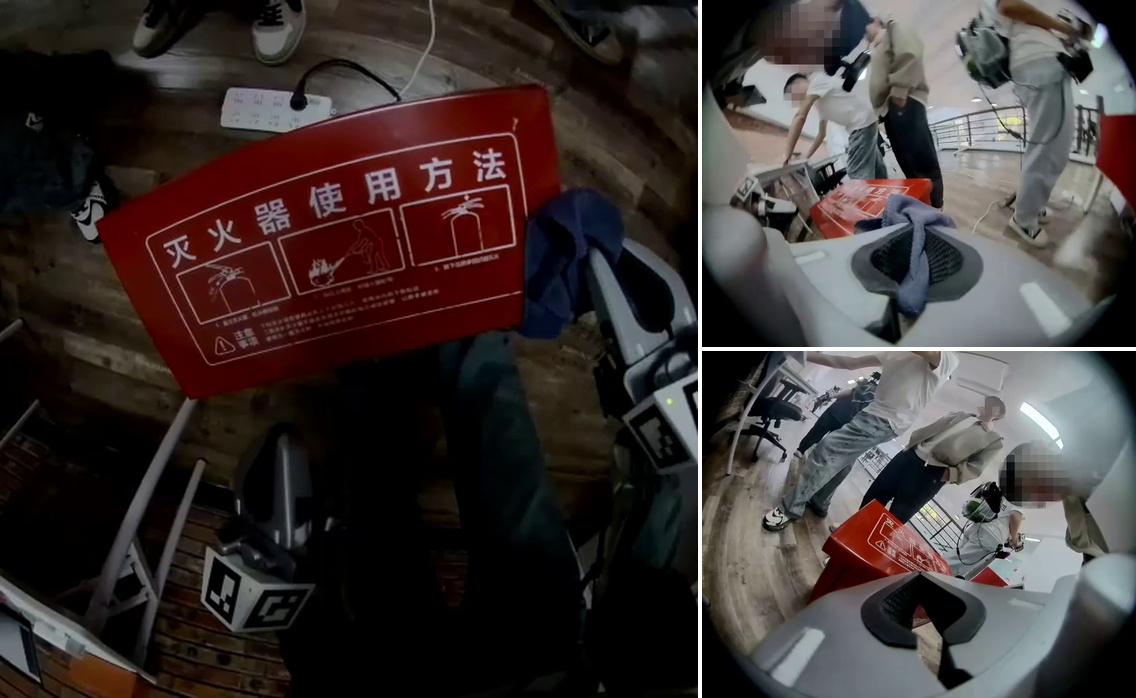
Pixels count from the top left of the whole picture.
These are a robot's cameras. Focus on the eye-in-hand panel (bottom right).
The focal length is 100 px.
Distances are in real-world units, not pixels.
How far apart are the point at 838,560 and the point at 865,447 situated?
1.977ft

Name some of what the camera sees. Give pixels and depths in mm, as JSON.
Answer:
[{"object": "red box", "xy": [886, 548], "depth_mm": 163}]

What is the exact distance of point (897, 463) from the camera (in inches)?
23.16

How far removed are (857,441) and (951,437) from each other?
0.50 meters

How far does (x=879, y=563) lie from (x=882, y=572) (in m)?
0.01

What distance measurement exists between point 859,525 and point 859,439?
0.53 metres

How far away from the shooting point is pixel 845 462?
0.44m

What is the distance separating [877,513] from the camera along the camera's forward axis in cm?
21.5

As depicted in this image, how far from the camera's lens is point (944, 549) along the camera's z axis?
3002 mm

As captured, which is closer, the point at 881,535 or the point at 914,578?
the point at 914,578

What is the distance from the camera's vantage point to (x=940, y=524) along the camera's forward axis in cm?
303.0

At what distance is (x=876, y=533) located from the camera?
167 millimetres

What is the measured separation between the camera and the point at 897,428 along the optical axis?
465 mm

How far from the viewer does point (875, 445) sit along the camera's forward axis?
0.49 metres

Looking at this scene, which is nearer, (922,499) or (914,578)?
(914,578)

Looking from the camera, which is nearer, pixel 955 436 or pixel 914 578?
pixel 914 578

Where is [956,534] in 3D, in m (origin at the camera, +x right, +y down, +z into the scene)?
(1.148, 0.348, 2.936)

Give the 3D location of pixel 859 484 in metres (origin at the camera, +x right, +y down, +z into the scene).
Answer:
(-1.176, -0.769, 1.813)
